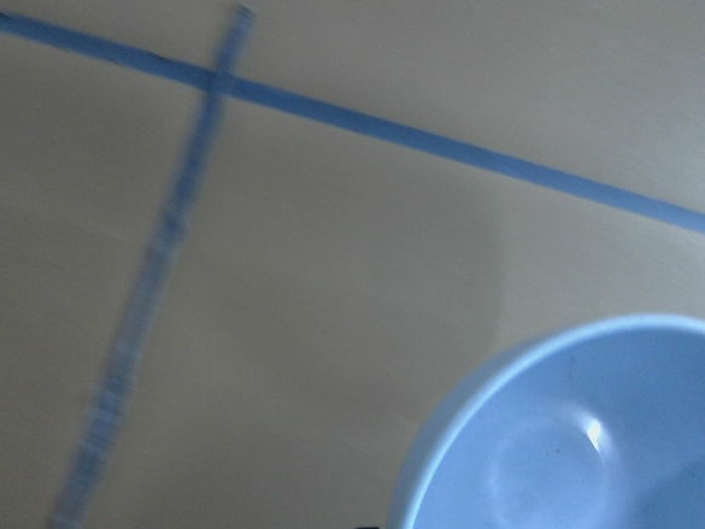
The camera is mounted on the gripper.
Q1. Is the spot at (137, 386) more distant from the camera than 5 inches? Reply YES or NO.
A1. YES

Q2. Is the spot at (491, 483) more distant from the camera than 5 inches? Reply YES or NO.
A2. YES

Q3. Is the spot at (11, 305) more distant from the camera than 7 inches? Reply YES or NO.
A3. YES

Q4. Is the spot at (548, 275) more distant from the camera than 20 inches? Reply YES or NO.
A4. NO

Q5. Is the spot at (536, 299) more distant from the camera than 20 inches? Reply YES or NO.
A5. NO

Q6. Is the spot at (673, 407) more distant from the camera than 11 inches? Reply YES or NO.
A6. NO

